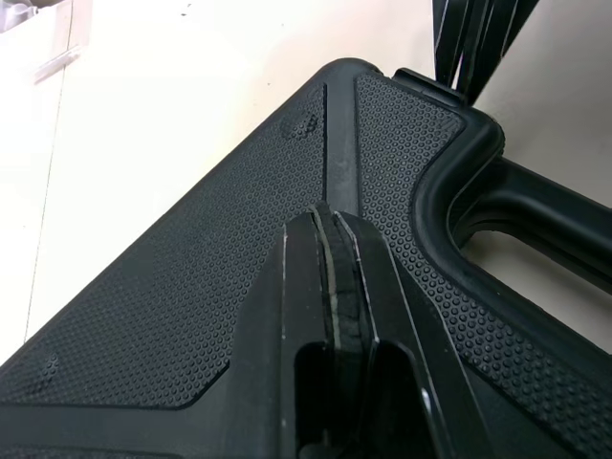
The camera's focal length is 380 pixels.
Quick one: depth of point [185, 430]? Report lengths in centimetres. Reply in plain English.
Somewhere near 8.1 cm.
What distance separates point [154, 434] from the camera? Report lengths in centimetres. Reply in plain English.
8.2 cm, roughly.
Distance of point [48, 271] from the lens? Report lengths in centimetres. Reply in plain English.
Its depth is about 24.7 cm.
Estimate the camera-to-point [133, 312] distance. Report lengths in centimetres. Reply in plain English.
That's 10.5 cm.
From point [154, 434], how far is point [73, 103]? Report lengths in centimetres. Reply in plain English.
My estimate is 37.3 cm.
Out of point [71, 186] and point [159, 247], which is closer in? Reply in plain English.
It's point [159, 247].
